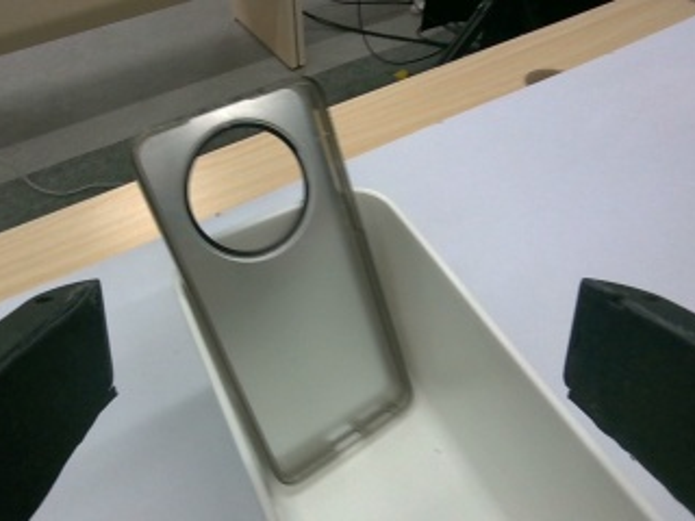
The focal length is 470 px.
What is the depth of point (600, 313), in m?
0.081
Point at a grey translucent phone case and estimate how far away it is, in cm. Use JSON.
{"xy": [287, 307], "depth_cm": 20.2}
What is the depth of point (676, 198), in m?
0.322
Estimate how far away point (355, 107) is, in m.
0.450
